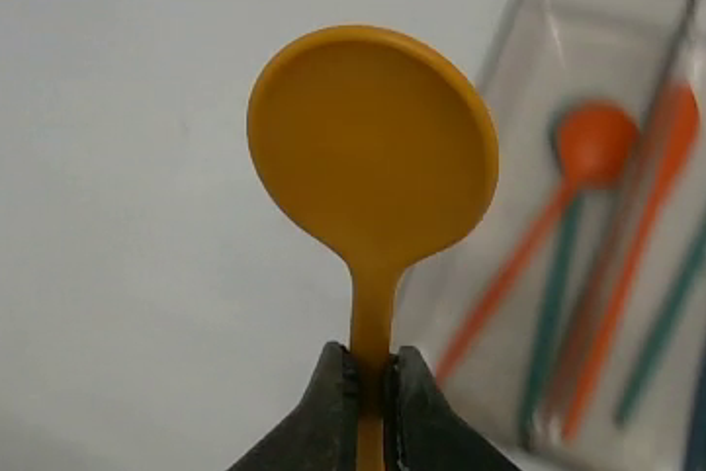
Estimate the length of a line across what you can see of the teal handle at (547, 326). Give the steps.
Real size ≈ 12.4 cm
Edge pixels: (524, 444), (573, 199)
Size in the image = √((573 − 524)² + (444 − 199)²) = 250 px
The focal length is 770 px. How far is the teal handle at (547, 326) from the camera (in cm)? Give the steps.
Depth = focal length × real size ÷ size in the image = 770 × 12.4 ÷ 250 = 38.2 cm
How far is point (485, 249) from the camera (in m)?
0.399
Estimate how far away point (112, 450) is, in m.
0.437
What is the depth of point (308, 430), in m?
0.099
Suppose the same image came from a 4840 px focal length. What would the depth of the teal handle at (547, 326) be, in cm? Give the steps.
Depth = focal length × real size ÷ size in the image = 4840 × 12.4 ÷ 250 = 240.1 cm
